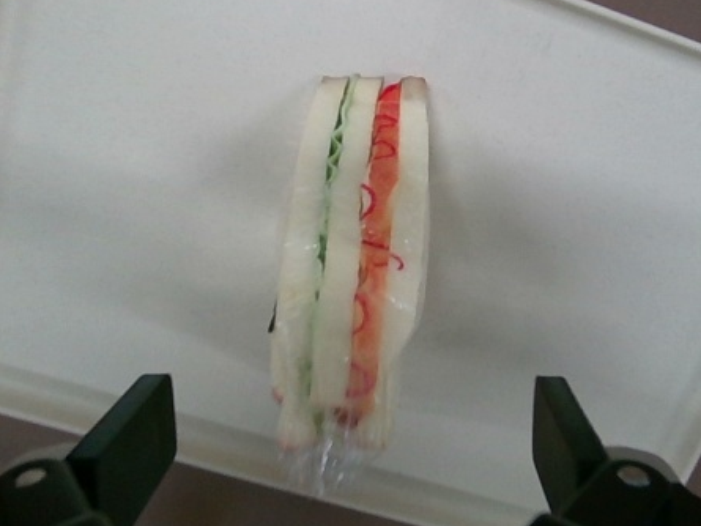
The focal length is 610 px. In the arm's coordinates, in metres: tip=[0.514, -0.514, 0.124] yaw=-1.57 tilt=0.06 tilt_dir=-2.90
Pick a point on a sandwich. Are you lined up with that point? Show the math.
Sandwich: at (350, 277)
Where the gripper would land: (365, 316)
Offset right in the picture ≈ -0.005 m
Offset up in the picture ≈ 0.013 m
Picture right, in the arm's axes = (cos(yaw), sin(yaw)) = (cos(-1.57), sin(-1.57)) = (0.001, -1.000)
Picture up, in the arm's axes = (-sin(yaw), cos(yaw)) = (1.000, 0.001)
Move = offset right × picture right + offset up × picture up = -0.005 × (0.001, -1.000) + 0.013 × (1.000, 0.001) = (0.013, 0.005) m
Goal = tip + move = (0.514, -0.514) + (0.013, 0.005) = (0.527, -0.509) m
Distance to move = √(0.013² + 0.005²) = 0.014 m
Lined up (within 0.02 m)? 0.014 < 0.02, so yes
